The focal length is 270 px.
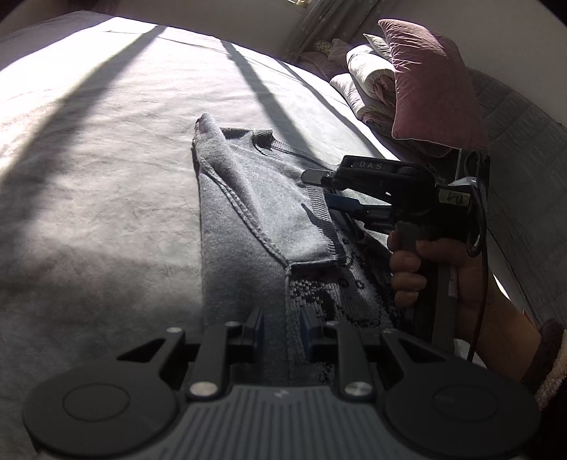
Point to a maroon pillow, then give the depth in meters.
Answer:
(429, 81), 0.659 meters

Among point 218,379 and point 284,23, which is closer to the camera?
point 218,379

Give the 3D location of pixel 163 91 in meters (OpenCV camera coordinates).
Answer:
(-0.184, -0.247, 0.329)

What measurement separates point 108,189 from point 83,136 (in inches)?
3.69

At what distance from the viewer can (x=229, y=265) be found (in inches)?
7.05

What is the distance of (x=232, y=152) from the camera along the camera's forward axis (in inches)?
10.99

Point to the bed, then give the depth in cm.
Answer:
(106,149), 20.1 cm

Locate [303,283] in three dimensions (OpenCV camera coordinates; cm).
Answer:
(1.7, 2.6, 20.5)

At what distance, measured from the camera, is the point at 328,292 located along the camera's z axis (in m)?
0.215

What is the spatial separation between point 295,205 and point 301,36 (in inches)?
85.60

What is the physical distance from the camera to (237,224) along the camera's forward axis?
8.01 inches

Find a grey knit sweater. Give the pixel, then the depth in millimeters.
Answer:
(241, 226), 204 millimeters

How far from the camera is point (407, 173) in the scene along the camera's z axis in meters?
0.187

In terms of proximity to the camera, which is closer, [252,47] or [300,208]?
[300,208]

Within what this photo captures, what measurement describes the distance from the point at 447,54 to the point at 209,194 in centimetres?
107.6

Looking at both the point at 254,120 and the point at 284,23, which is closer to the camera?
the point at 254,120

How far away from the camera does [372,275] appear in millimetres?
263

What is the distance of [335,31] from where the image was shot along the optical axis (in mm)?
1612

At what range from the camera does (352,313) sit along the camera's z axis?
8.37 inches

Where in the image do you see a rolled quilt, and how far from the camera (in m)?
(372, 78), 0.788 m

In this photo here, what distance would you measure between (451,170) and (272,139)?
0.968m
